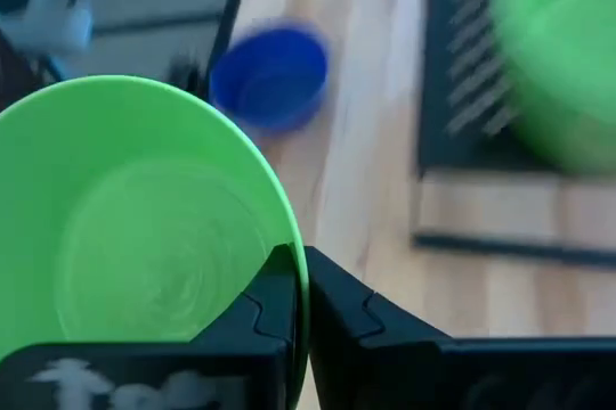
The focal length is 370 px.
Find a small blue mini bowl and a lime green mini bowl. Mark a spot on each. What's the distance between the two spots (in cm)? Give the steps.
Small blue mini bowl: pixel (268, 74), depth ≈ 39.5 cm
Lime green mini bowl: pixel (108, 220), depth ≈ 14.2 cm
Gap across the image ≈ 15.6 cm
Depth gap = 39.5 - 14.2 = 25.3 cm
Straight-line distance = √(gap across the image² + depth gap²) = √(15.6² + 25.3²) = 29.7 cm
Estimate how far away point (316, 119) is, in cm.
36.1
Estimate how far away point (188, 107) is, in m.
0.11
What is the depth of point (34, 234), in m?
0.14
